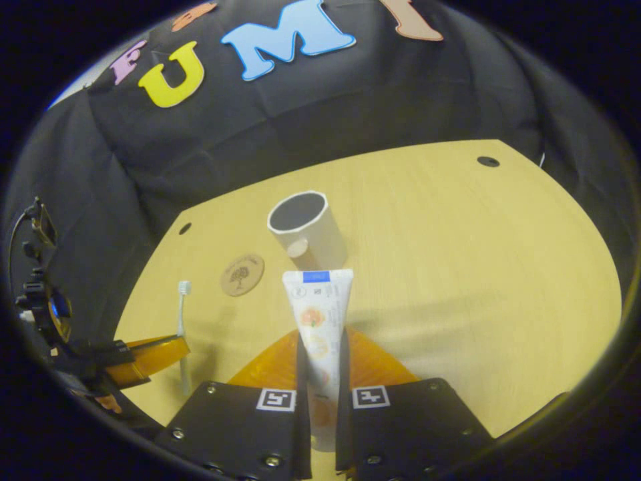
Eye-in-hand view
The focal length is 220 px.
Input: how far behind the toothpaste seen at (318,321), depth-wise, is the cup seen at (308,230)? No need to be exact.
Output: The range offset of the cup seen at (308,230) beyond the toothpaste seen at (318,321) is 10 cm.
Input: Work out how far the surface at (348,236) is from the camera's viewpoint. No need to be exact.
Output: The surface at (348,236) is at a depth of 32 cm.
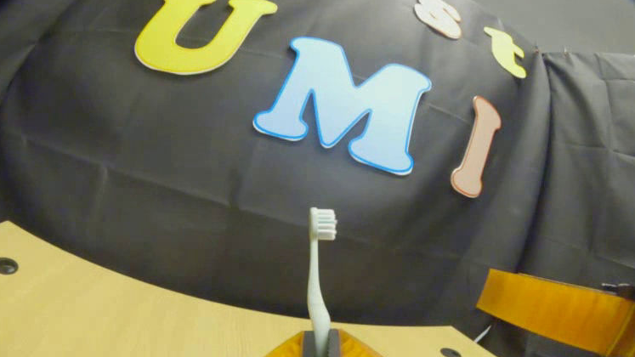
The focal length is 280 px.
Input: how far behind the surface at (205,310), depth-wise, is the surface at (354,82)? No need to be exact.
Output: The range offset of the surface at (354,82) beyond the surface at (205,310) is 29 cm.
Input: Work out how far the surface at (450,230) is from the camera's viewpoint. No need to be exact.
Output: The surface at (450,230) is at a depth of 75 cm.
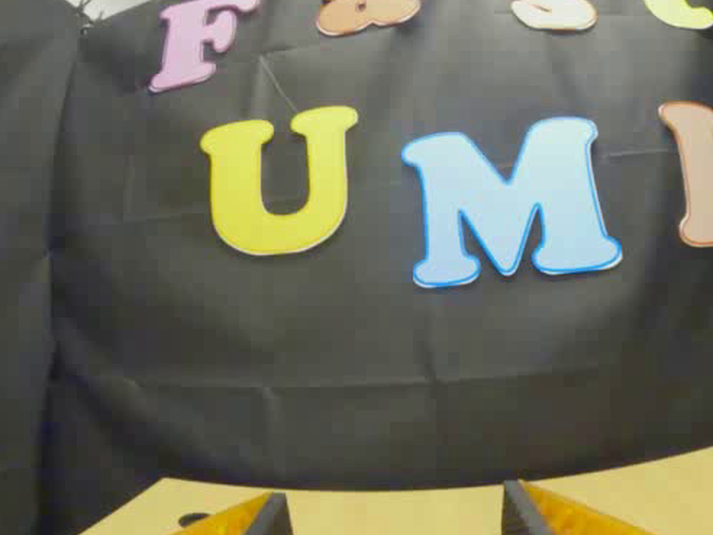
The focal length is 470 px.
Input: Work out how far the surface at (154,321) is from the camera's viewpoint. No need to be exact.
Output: The surface at (154,321) is at a depth of 97 cm.
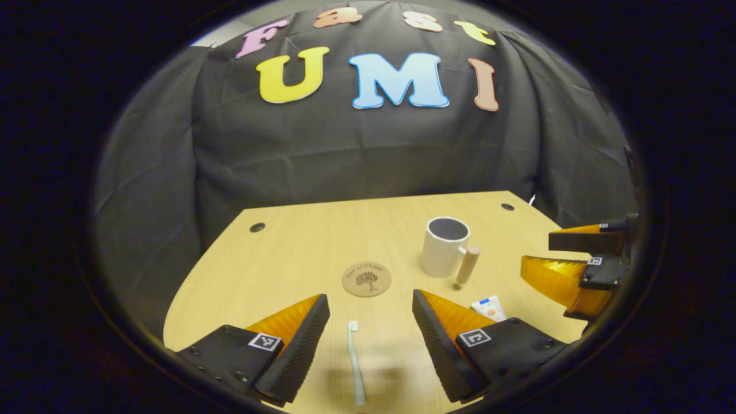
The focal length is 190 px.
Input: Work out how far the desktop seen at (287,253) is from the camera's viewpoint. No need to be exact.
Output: The desktop seen at (287,253) is at a depth of 43 cm.
